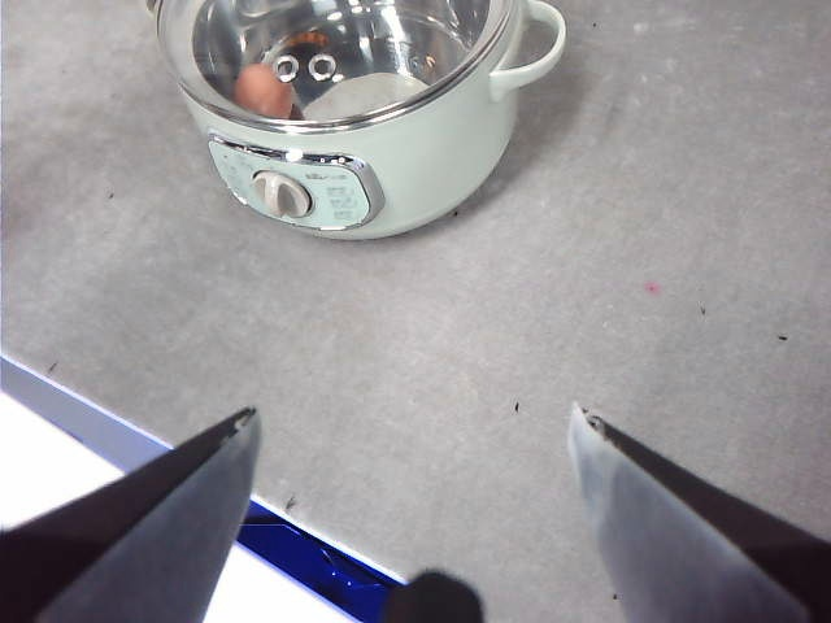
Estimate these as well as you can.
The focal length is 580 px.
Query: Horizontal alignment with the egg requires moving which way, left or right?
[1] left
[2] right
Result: 1
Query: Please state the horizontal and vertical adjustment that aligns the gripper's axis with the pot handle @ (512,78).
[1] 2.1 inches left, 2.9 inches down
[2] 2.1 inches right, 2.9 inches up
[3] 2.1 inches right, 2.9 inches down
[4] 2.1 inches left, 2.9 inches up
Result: 2
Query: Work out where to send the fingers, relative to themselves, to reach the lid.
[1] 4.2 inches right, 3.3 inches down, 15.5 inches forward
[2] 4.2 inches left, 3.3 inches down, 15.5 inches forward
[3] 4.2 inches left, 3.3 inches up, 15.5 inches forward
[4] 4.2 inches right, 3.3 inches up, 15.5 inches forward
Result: 3
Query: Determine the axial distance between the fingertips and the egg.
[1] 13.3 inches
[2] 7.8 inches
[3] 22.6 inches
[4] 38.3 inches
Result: 1
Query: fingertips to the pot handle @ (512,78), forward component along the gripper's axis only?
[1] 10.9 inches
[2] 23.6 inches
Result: 1
